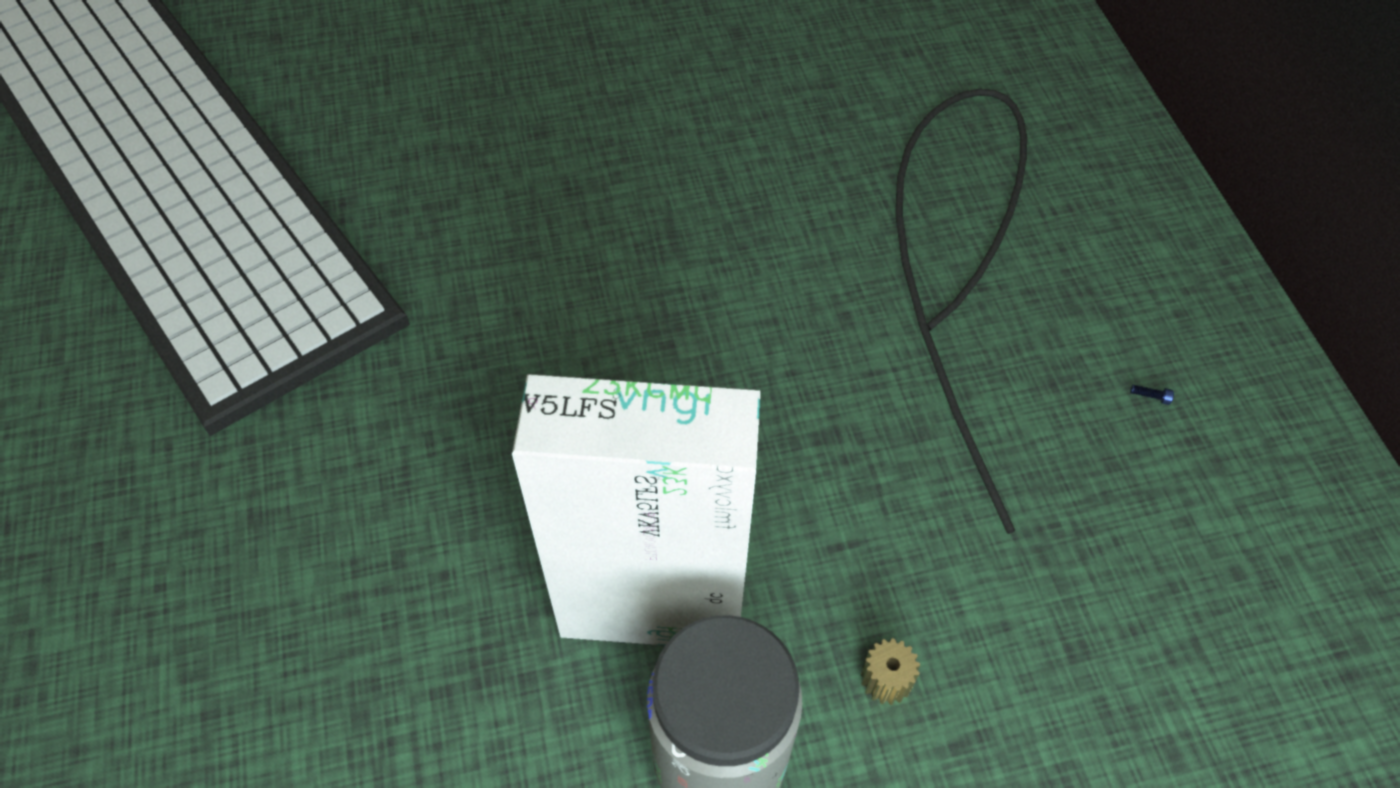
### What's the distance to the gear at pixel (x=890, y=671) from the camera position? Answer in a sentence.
Along the camera's viewing axis, the gear at pixel (x=890, y=671) is 56.1 cm out.

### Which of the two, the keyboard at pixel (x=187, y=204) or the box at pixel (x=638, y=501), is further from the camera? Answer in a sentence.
Given the keyboard at pixel (x=187, y=204) and the box at pixel (x=638, y=501), the farther one from the lens is the keyboard.

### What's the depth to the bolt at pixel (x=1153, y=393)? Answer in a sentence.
From the lens, the bolt at pixel (x=1153, y=393) is about 66.8 cm away.

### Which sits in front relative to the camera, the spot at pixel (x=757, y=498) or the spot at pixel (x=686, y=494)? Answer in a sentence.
Between the spot at pixel (x=757, y=498) and the spot at pixel (x=686, y=494), the lens is nearest to the spot at pixel (x=686, y=494).

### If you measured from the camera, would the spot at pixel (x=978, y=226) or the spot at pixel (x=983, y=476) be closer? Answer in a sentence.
Of the spot at pixel (x=978, y=226) and the spot at pixel (x=983, y=476), nearest the camera position is the spot at pixel (x=983, y=476).

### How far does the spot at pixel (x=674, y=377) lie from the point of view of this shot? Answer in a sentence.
The depth at the spot at pixel (x=674, y=377) is 67.9 cm.

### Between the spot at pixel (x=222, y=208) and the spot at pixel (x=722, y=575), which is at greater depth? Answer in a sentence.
Of the spot at pixel (x=222, y=208) and the spot at pixel (x=722, y=575), the more distant from the viewpoint is the spot at pixel (x=222, y=208).

